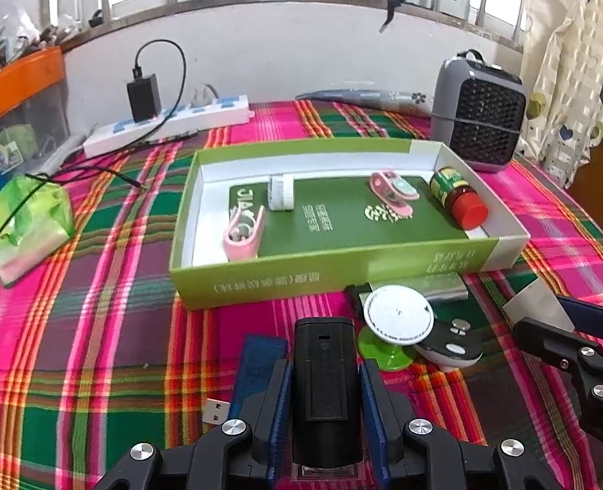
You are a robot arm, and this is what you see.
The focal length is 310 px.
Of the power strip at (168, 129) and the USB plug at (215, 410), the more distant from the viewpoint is the power strip.
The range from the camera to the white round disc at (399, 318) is one hundred thirty-four millimetres.
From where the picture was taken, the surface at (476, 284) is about one hundred eighty-eight millimetres away.
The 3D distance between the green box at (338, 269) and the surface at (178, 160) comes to two hundred forty-eight millimetres.
